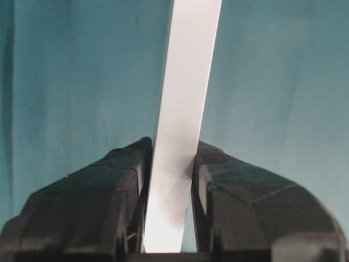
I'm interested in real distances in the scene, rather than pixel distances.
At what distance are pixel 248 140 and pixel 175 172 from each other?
1.082ft

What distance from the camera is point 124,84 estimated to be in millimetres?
423

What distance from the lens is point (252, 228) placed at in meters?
0.068

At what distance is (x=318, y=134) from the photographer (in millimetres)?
446

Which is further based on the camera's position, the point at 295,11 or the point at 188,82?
the point at 295,11

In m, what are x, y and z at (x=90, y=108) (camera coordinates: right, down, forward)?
(-0.098, -0.027, 0.429)

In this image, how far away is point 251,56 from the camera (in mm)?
421

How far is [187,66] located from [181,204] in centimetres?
5.0

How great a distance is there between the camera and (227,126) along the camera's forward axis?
443mm

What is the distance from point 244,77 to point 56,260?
390 mm

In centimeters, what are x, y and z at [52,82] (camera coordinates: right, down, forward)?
(-13.9, -5.5, 41.7)

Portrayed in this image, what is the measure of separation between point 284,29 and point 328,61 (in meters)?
0.062

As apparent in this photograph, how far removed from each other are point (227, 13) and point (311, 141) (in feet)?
0.604

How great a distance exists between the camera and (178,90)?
4.74 inches

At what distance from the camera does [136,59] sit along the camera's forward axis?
0.416 meters

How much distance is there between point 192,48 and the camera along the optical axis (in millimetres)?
116

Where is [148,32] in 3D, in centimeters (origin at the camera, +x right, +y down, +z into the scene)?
(-2.9, -10.9, 40.6)

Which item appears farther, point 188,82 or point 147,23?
point 147,23

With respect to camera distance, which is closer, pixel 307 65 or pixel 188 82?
pixel 188 82

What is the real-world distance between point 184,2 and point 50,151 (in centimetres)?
37.0

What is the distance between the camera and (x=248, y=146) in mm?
450
